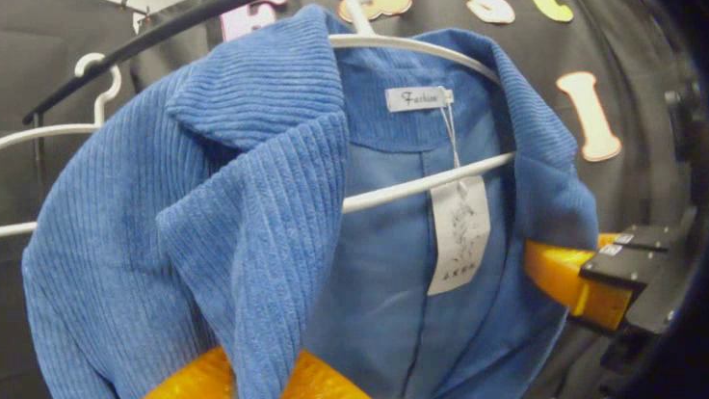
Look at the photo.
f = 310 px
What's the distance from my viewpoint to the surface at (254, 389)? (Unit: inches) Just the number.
3.0
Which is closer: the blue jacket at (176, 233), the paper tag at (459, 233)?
blue jacket
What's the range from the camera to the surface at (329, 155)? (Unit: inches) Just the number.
4.1
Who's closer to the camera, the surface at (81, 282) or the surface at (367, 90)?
surface at (81, 282)
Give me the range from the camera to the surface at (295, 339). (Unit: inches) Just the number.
3.5
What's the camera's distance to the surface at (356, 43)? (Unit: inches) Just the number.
6.8
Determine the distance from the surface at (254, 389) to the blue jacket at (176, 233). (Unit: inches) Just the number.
2.7
